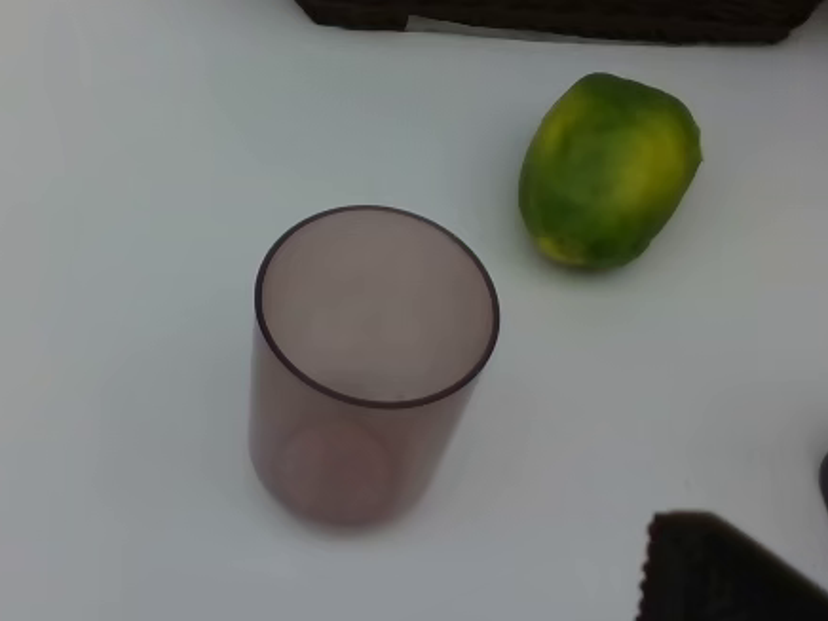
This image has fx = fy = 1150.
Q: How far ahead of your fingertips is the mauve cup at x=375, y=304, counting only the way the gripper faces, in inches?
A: Roughly 9.2 inches.
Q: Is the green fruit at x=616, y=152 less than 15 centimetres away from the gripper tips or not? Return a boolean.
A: False
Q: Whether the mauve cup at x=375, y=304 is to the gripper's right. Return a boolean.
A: True
